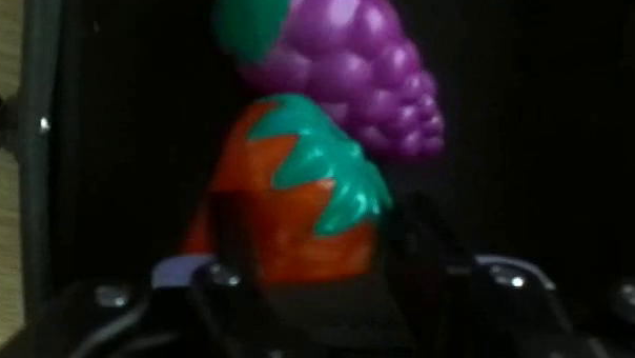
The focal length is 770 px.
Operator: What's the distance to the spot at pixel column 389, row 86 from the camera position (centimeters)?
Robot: Approx. 19.7 centimeters
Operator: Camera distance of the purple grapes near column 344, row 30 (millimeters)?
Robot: Approx. 187 millimeters
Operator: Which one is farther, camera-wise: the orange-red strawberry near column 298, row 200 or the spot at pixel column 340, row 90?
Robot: The spot at pixel column 340, row 90
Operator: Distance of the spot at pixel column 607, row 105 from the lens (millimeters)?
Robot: Approx. 246 millimeters
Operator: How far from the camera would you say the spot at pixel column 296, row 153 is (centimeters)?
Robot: Approx. 16.9 centimeters
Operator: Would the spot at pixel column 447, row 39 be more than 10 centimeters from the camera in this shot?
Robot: Yes
